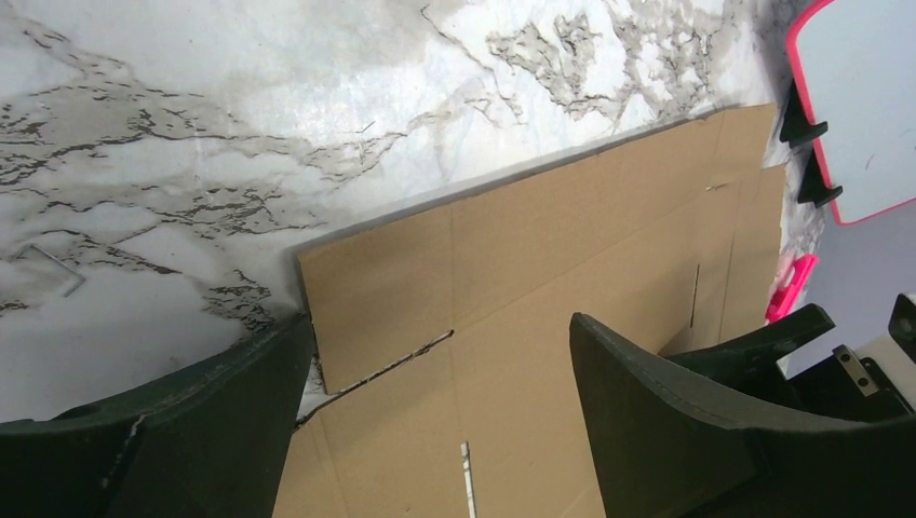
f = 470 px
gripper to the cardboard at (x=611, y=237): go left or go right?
right
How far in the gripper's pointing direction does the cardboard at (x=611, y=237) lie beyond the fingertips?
about 105mm
